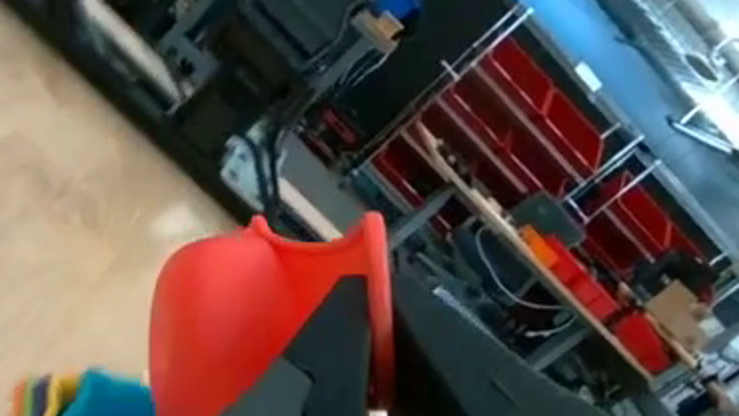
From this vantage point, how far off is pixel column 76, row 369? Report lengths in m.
Around 0.27 meters.

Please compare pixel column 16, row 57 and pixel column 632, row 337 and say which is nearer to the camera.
Pixel column 16, row 57 is closer to the camera.

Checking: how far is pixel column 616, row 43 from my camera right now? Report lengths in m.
I'd estimate 4.23 meters.

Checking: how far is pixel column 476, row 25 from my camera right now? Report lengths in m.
I'd estimate 3.77 meters.

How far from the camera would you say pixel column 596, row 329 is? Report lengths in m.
Looks like 3.22 meters.

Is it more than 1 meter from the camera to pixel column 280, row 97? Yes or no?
No

